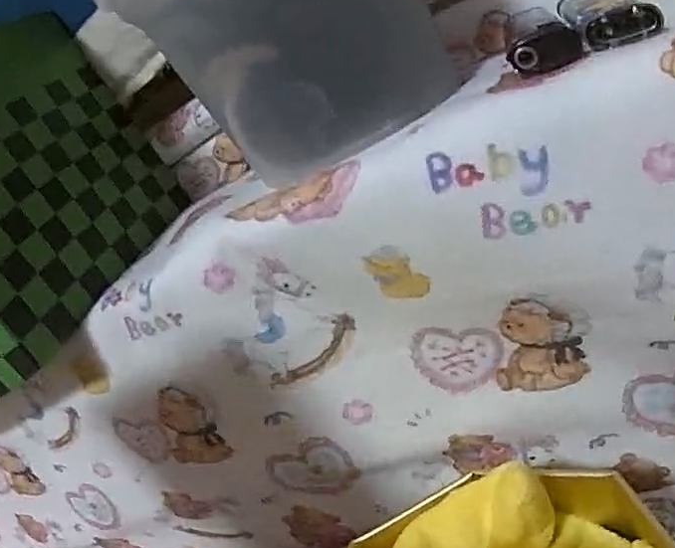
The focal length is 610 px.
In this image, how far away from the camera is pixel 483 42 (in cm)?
22.9

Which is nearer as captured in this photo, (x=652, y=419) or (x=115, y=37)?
(x=652, y=419)

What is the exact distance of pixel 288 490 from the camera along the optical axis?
8.96 inches

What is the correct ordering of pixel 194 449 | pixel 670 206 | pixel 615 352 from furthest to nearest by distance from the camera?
pixel 194 449
pixel 615 352
pixel 670 206

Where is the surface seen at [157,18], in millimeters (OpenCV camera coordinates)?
(-56, -83, 175)

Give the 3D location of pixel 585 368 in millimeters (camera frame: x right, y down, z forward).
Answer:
(75, 26, 172)

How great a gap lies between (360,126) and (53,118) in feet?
0.490

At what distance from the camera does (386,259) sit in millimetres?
168

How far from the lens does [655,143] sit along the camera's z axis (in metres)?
0.128

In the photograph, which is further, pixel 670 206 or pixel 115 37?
pixel 115 37

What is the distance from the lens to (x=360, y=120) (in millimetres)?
177

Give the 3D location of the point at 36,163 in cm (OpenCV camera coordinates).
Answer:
(-12.3, -5.2, 22.9)

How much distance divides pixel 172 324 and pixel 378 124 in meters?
0.095

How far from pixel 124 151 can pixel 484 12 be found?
0.558 feet

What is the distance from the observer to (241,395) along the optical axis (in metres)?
0.212

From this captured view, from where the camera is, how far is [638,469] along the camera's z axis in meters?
0.183

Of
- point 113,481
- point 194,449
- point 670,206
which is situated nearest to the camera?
point 670,206

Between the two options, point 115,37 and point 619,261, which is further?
point 115,37

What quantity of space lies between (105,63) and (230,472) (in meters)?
0.204

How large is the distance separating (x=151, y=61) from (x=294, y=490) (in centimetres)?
20.6

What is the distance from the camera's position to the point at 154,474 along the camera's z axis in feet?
0.804

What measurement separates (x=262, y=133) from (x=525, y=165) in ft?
0.271

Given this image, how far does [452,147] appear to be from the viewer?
0.492ft
